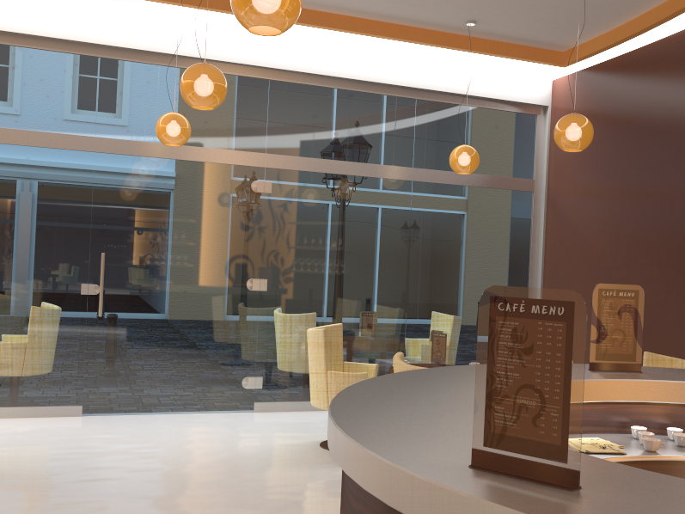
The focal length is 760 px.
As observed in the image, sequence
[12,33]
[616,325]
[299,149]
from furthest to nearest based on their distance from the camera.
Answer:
1. [299,149]
2. [12,33]
3. [616,325]

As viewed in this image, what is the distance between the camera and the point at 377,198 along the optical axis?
8209 millimetres

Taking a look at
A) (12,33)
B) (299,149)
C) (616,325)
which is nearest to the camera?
(616,325)

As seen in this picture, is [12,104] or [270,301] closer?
[12,104]

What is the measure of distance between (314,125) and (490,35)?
206 centimetres

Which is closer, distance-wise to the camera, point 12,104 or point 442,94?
point 12,104

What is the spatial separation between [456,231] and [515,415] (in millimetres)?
6940

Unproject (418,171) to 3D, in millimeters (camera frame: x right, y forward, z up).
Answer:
(832, 8351, 939)

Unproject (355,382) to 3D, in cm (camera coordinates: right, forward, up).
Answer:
(11, 616, -101)

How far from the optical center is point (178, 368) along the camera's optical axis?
7562 mm

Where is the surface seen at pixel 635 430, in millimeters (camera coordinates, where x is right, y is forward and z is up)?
(1319, 3376, -779)

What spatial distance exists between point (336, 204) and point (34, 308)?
3.10m

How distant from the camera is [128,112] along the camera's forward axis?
24.3 ft

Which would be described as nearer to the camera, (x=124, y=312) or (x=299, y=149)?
(x=124, y=312)

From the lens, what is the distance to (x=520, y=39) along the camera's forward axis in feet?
26.2

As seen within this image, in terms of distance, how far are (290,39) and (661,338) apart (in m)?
4.63

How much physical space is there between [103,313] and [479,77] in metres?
4.71

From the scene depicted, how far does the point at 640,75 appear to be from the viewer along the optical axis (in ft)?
24.0

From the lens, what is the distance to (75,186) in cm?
725

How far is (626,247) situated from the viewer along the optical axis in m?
7.38

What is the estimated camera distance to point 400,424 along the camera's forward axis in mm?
2157

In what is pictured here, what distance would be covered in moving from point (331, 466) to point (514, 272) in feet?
12.6

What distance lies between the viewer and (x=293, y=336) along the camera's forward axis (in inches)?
312
